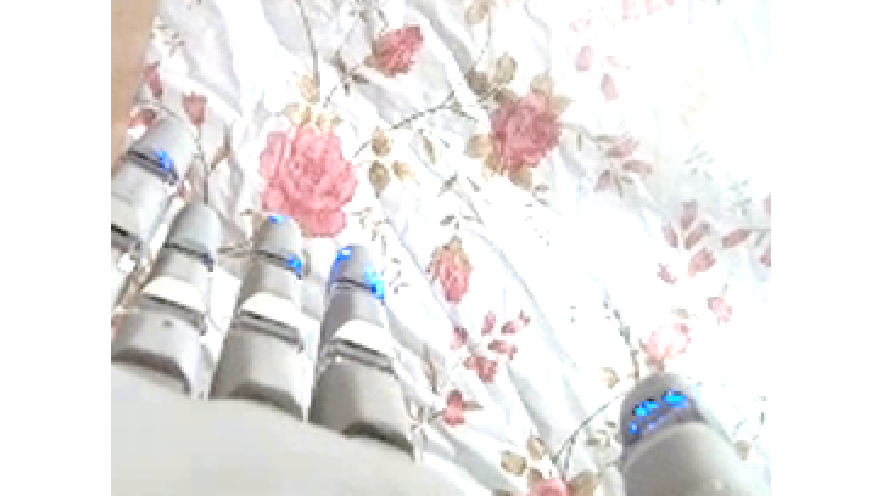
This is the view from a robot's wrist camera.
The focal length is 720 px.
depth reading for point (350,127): 55 cm
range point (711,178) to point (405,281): 26 cm
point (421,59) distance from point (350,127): 7 cm
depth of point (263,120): 53 cm
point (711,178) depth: 61 cm
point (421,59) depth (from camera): 56 cm
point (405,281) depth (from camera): 55 cm
